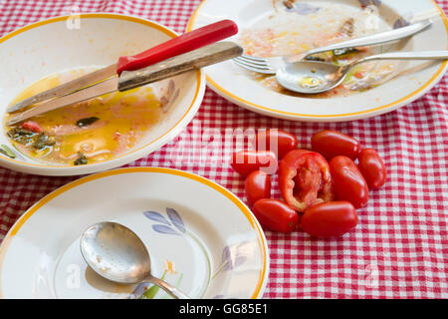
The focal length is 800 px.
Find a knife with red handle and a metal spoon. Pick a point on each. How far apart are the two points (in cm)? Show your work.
Knife with red handle: at (138, 60), depth ≈ 70.6 cm
Metal spoon: at (120, 256), depth ≈ 61.4 cm
Offset across the image ≈ 16.2 cm
Depth offset = 70.6 − 61.4 = 9.2 cm
Straight-line distance = √(offset across the image² + depth offset²) = √(16.2² + 9.2²) = 18.6 cm
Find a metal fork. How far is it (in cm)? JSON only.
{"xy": [338, 46], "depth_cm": 79.4}
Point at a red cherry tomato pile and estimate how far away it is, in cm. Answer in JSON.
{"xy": [309, 181], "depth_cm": 67.2}
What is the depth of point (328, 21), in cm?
85.2
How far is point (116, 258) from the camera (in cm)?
61.2
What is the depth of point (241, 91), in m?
0.747
